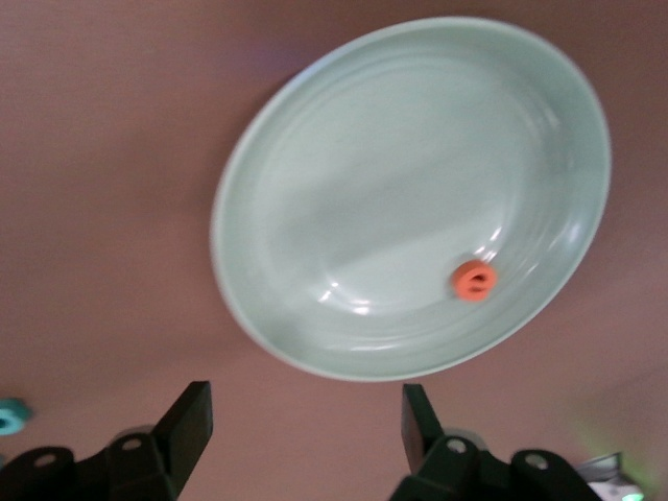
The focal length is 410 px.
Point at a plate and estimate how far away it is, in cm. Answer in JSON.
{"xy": [442, 143], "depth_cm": 19.8}
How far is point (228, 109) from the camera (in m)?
0.176
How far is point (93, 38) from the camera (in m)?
0.154
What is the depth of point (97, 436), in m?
0.281
